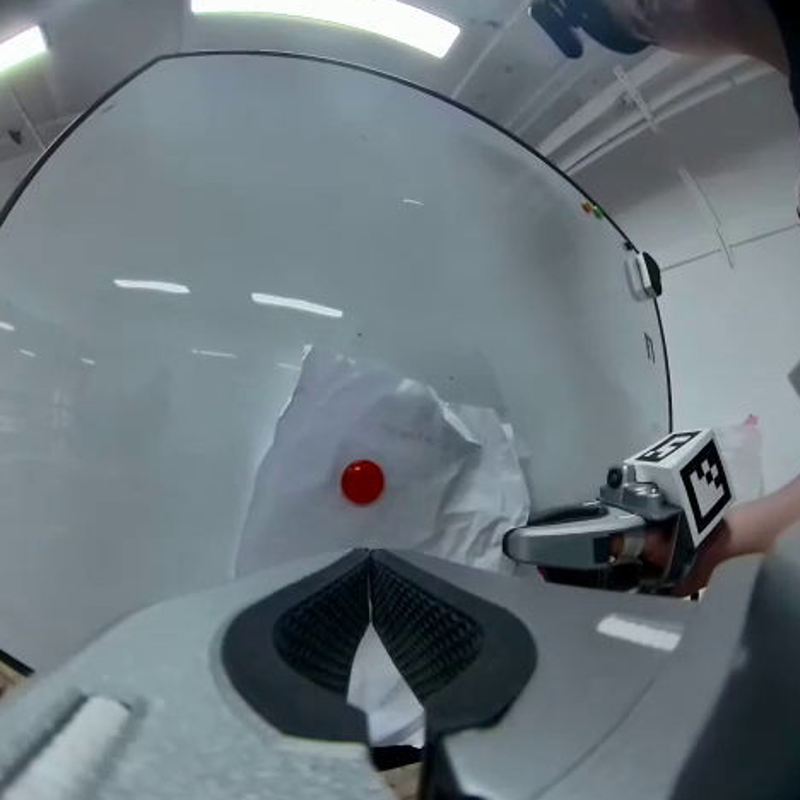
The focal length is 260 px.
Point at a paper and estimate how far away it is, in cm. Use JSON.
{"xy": [411, 458], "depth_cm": 18.8}
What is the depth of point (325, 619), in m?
0.07
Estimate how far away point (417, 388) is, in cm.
19.0
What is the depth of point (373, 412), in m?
0.18
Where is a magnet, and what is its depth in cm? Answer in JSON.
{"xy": [361, 482], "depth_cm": 17.5}
